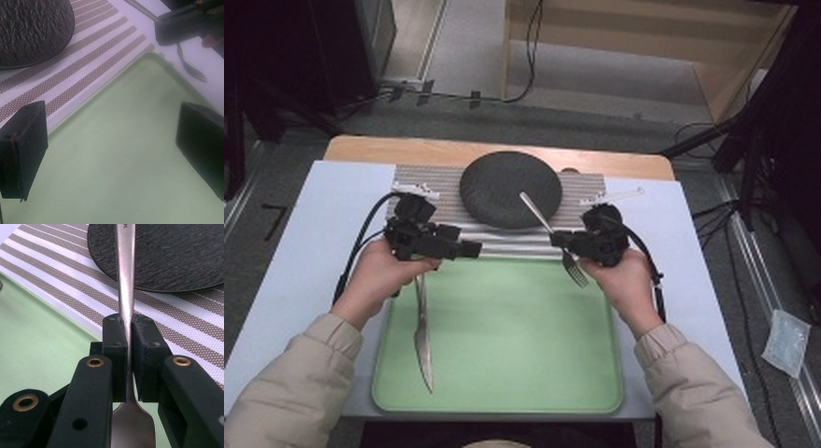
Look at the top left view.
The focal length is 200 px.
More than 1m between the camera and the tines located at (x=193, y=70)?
no
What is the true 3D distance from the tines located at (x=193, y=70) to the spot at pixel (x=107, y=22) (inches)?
approx. 7.1in
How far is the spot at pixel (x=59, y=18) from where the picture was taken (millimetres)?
approx. 246mm
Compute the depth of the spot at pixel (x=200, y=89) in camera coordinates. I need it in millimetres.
approx. 366mm
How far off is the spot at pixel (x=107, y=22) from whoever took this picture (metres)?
approx. 0.325m
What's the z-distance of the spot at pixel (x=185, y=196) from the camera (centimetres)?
approx. 23.5cm
